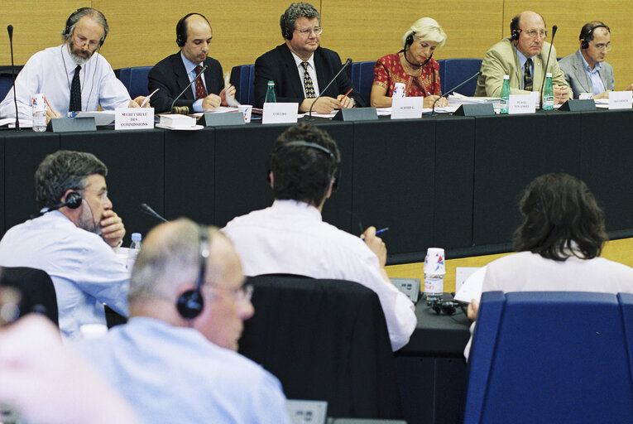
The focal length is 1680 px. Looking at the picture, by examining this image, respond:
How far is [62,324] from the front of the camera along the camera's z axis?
3.76 metres

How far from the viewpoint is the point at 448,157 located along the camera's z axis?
24.9 feet

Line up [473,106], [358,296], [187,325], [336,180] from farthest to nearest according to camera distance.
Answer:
1. [473,106]
2. [336,180]
3. [358,296]
4. [187,325]

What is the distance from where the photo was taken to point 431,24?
854 cm

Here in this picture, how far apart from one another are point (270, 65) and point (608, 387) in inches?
202

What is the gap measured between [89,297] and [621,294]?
1.31m

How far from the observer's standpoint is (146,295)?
1.82 meters

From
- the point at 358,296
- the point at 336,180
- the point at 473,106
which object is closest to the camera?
the point at 358,296

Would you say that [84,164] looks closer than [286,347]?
No

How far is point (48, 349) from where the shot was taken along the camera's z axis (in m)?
0.87

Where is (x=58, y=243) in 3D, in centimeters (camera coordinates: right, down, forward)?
(-59, 7, 380)

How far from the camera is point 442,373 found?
169 inches

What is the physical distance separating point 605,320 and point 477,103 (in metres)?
4.80

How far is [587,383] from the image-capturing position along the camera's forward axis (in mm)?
3308

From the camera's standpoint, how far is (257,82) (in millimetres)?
8300

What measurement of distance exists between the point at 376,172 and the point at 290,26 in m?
1.26

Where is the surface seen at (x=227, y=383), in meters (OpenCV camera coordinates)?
(-0.09, 0.16, 1.62)

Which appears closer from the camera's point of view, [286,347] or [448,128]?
[286,347]

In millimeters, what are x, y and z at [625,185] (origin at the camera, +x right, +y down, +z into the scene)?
(1557, -131, 8433)

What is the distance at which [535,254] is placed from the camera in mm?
3600

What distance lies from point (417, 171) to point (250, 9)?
161 inches

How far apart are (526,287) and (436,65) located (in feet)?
18.3

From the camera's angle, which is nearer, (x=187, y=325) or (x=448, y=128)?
(x=187, y=325)
